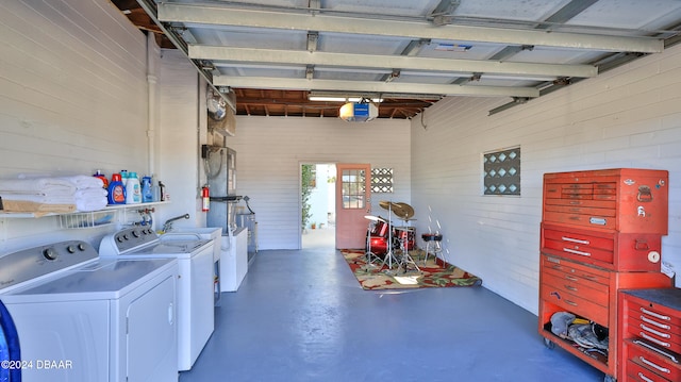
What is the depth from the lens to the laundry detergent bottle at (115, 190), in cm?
276.8
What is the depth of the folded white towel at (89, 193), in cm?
221.1
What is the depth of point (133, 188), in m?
3.00
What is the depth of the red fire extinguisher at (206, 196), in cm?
439.6
